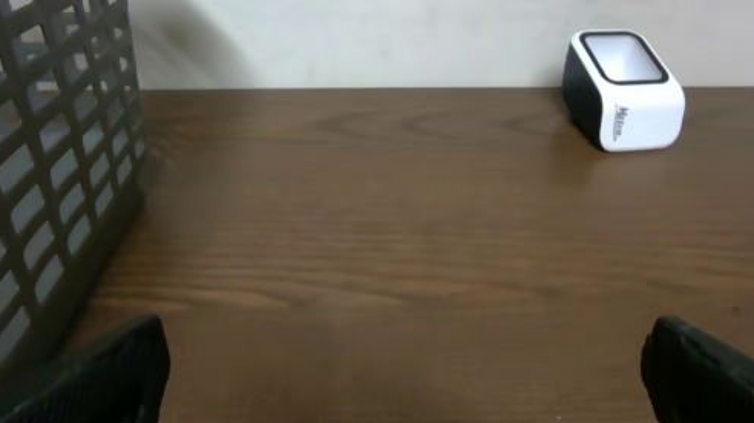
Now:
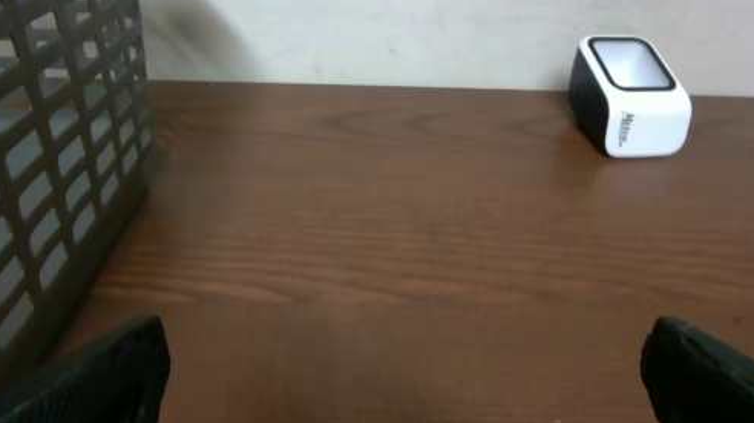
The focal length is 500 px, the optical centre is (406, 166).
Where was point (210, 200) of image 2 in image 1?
[206, 207]
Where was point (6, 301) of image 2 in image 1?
[2, 316]
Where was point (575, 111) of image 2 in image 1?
[569, 106]
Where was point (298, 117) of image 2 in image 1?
[292, 122]
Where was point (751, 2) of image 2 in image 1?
out of view
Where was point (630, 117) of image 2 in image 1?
[624, 110]
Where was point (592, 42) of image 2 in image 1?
[583, 37]
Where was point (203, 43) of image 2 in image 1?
[195, 51]
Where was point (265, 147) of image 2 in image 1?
[260, 153]
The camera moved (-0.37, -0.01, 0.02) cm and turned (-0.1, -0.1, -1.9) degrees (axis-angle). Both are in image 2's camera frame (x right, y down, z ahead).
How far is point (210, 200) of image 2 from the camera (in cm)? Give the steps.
In image 1: (206, 207)
Lens distortion: small
With the camera's turn undone = (206, 207) rotated by (0.1, 0.1, 1.9) degrees = (206, 199)
Disparity in x = 206 - 210 = -4 px, too small to triangulate
Depth ≈ 40.5 cm
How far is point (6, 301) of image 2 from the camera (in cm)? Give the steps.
In image 1: (2, 316)
Lens distortion: small
With the camera's turn undone = (2, 316) rotated by (0.1, 0.1, 1.9) degrees = (-1, 301)
Disparity in x = -1 - 6 = -7 px, too small to triangulate
Depth ≈ 22.1 cm
